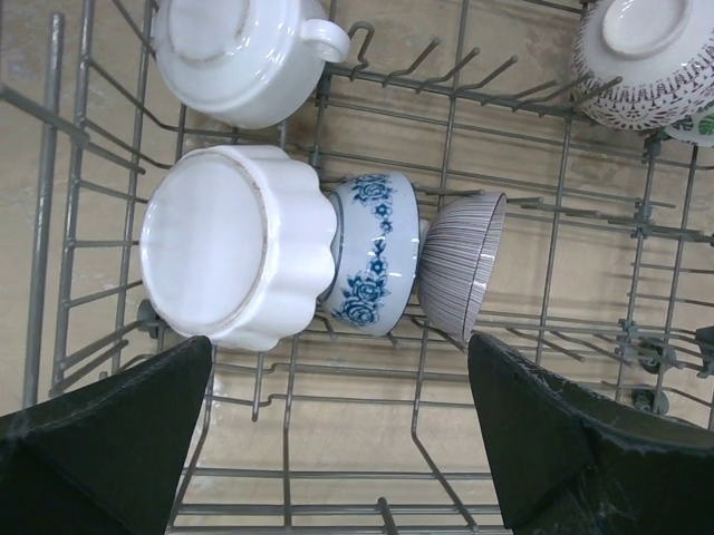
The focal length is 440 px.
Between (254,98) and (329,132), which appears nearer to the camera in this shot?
(254,98)

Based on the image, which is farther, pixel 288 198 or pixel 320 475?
pixel 320 475

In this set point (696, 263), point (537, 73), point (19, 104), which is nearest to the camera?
point (19, 104)

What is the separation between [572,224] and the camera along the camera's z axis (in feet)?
1.363

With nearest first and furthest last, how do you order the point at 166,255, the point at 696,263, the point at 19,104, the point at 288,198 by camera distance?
the point at 19,104, the point at 288,198, the point at 166,255, the point at 696,263

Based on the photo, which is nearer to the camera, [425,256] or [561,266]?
[425,256]

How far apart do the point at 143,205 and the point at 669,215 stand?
1.659ft

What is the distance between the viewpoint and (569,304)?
1.406 feet

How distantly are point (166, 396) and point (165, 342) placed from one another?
0.268 metres

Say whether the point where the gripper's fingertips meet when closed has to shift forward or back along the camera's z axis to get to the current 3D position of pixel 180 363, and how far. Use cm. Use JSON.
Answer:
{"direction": "back", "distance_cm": 2.6}

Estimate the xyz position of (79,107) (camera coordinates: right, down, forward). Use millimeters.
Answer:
(-131, -76, 199)

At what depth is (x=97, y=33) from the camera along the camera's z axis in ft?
1.119

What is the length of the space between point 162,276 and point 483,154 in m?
0.295

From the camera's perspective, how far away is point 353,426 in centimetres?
39.6

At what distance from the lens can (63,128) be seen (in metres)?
0.163

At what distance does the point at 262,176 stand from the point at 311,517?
0.314 m

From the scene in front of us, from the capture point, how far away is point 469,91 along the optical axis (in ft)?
1.270

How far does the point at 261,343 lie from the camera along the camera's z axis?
0.892 ft

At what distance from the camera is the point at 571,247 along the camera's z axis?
16.77 inches

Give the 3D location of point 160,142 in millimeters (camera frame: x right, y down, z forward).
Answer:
(-166, -106, 352)

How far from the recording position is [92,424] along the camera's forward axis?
82 millimetres

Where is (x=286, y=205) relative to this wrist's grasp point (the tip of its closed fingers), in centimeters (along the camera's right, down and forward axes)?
(-3.5, -6.2, 9.5)

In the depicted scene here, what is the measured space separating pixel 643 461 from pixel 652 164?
17.03 inches

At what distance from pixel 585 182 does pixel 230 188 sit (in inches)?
13.59

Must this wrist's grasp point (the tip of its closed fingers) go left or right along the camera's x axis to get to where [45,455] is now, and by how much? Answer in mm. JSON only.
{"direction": "left", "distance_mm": 44}

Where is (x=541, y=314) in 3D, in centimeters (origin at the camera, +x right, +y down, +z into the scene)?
(17.5, 4.2, 42.2)

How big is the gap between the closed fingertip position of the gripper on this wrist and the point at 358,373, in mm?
255
